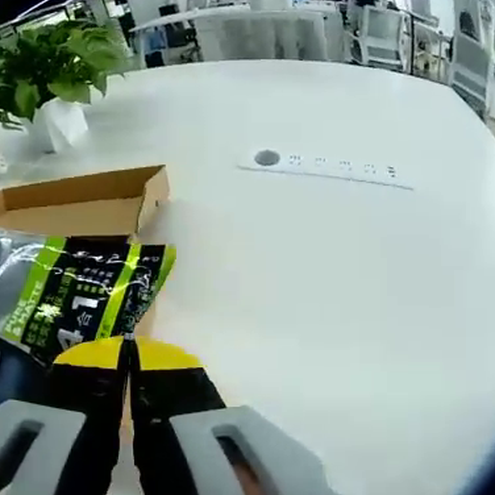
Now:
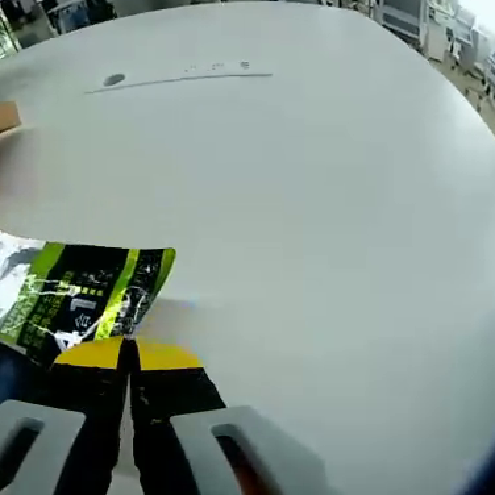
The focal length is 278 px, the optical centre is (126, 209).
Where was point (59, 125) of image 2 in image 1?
[218, 207]
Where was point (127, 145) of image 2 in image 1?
[307, 260]
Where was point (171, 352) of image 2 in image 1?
on the gripper
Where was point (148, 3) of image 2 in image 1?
[255, 48]
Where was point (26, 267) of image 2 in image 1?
moved
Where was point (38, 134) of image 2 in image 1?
[187, 209]
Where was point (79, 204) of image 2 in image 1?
[270, 328]
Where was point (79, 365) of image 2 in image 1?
on the gripper
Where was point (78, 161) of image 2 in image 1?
[257, 268]
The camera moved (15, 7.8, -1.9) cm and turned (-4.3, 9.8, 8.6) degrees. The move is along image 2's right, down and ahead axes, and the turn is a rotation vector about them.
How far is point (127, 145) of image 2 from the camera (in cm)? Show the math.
Same point in image 1: (307, 260)
Lens distortion: too large to triangulate
Depth ~ 29.6 cm
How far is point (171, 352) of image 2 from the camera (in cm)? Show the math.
Same point in image 1: it moves with the camera, so can't triangulate
Depth ~ 9.3 cm
